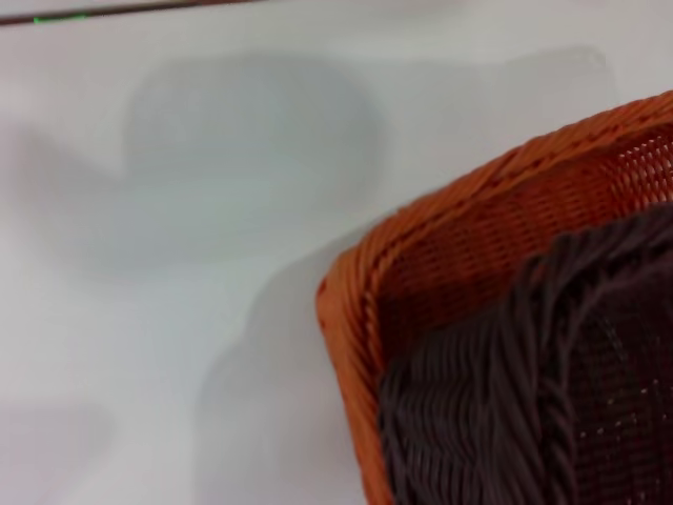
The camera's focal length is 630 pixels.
Of point <38, 248> and point <485, 60>, the shallower in depth is point <38, 248>.
Of point <82, 28> and point <201, 470>, the shallower in depth is point <82, 28>.
The real-world distance between point <485, 60> and point <28, 176> is approximately 25.2 cm.
